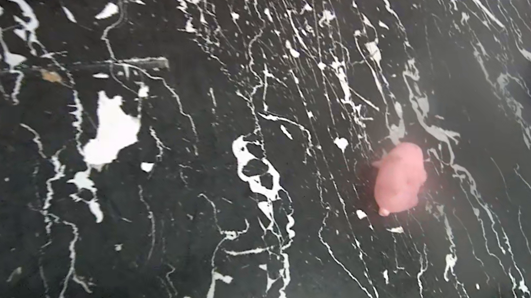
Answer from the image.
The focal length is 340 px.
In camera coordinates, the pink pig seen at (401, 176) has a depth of 23.3 cm.
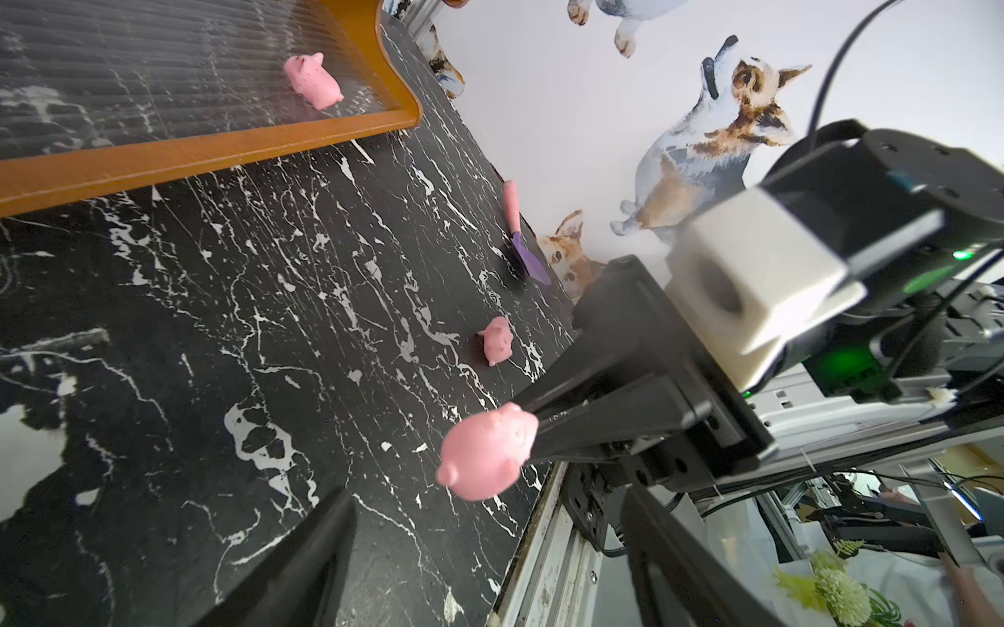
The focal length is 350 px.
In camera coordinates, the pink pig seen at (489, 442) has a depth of 11.5 cm.
